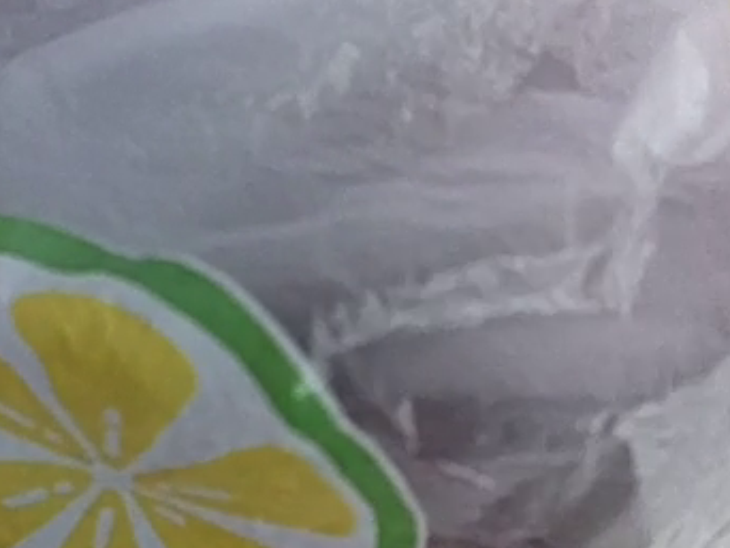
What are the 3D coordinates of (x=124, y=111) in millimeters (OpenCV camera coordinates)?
(-48, -34, 139)

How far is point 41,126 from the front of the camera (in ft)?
0.42

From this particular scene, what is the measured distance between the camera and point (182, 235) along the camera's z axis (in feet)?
0.46

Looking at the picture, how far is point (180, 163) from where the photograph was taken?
14.3 cm

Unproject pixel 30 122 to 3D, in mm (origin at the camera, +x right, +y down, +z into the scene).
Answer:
(-63, -31, 126)

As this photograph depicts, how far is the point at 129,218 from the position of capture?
0.14 metres

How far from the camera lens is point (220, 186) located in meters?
0.15

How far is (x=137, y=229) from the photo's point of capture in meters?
0.14

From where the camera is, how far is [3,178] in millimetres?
121

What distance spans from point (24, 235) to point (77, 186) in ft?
0.05

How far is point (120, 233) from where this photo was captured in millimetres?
134

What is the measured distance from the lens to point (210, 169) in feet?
0.48

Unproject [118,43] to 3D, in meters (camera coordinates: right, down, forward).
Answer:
(-0.051, -0.050, 0.141)
